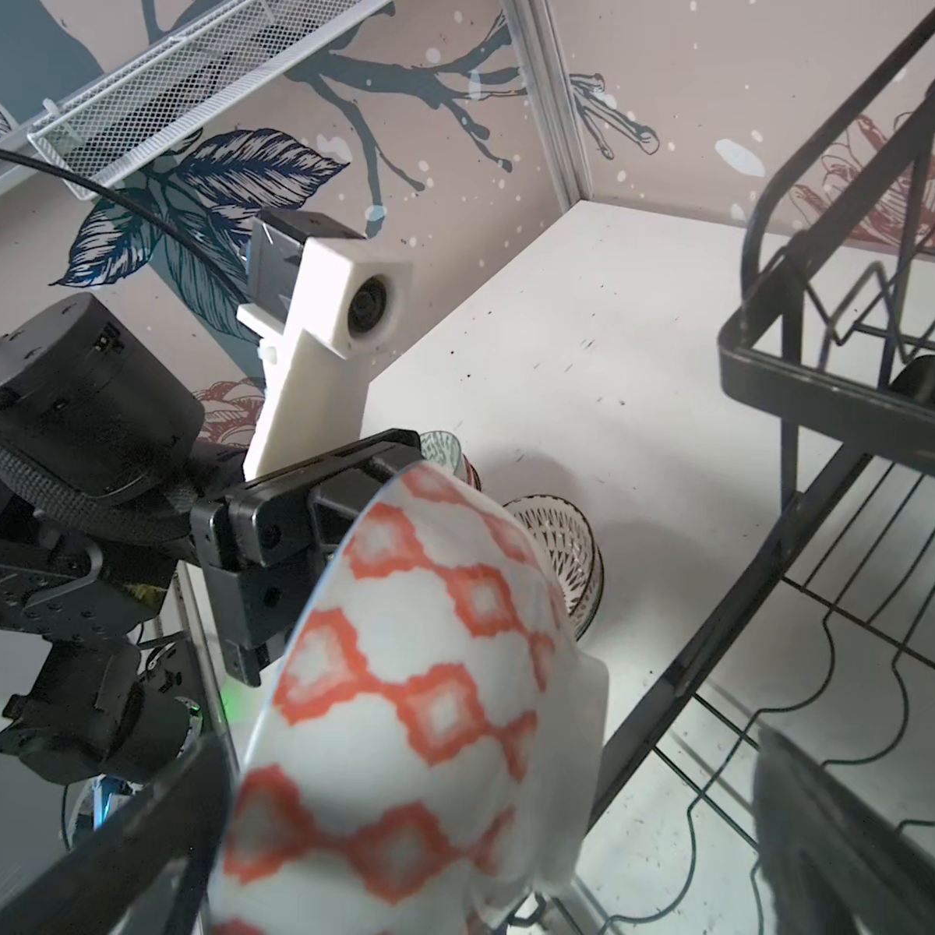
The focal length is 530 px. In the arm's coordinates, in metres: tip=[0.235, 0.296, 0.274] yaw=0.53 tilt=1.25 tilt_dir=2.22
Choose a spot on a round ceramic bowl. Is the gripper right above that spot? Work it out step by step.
Round ceramic bowl: pixel (550, 517)
Spot straight below the gripper: (494, 761)
Error right in the image ≈ -0.029 m, after correcting for the viewing angle (in raw pixels, the point is right of the landing spot)
Error up in the image ≈ 0.204 m
Image right, in the arm's axes = (cos(yaw), sin(yaw)) = (cos(0.53), sin(0.53)) = (0.863, 0.506)
Image up, in the arm's axes = (-sin(yaw), cos(yaw)) = (-0.506, 0.863)
Move = error right × image right + error up × image up = -0.029 × (0.863, 0.506) + 0.204 × (-0.506, 0.863) = (-0.128, 0.161) m
Goal = tip + move = (0.235, 0.296) + (-0.128, 0.161) = (0.107, 0.457) m
Distance to move = √((-0.128)² + 0.161²) = 0.206 m
Lined up (within 0.02 m)? 0.206 ≥ 0.02, so no
